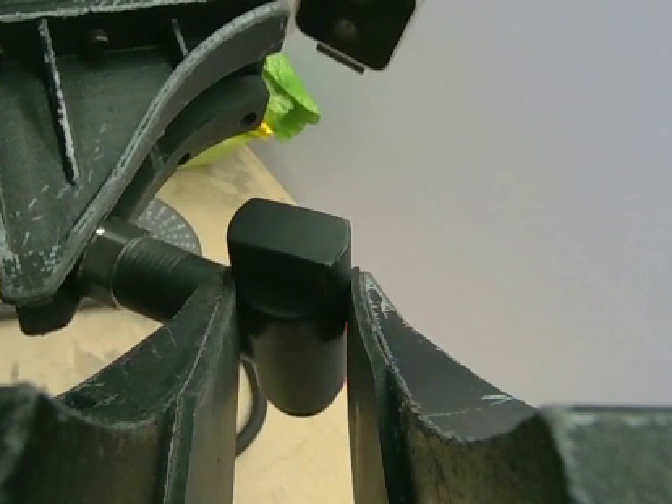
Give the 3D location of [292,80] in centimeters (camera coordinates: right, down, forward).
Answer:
(-5.1, -19.8, 72.2)

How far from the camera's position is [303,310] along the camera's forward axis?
4.92 inches

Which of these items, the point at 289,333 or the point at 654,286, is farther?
the point at 654,286

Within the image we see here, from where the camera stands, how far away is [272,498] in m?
0.533

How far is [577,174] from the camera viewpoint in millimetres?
729

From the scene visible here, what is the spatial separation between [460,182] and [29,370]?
0.527 m

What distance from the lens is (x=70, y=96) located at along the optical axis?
178mm

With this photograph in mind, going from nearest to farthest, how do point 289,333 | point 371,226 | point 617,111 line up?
1. point 289,333
2. point 617,111
3. point 371,226

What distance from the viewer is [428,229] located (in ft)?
2.671

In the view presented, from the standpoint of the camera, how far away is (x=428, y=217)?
810mm

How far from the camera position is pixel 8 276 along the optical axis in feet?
0.507

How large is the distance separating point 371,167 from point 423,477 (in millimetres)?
770

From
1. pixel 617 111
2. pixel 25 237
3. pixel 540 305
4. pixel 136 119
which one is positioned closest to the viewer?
pixel 25 237

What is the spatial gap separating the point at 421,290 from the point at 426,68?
0.923 ft

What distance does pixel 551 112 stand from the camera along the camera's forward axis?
0.721m

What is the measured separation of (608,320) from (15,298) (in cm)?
73.0

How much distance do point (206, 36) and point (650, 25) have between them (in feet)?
1.995

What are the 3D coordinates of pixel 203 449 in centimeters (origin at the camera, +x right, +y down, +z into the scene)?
(-1.8, 2.7, 8.8)

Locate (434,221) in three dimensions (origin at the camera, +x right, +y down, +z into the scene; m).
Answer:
(0.123, -0.040, 0.807)

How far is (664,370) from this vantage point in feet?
2.481

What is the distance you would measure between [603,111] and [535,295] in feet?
0.753

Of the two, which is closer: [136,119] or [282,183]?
[136,119]

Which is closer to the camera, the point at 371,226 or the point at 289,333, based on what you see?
the point at 289,333
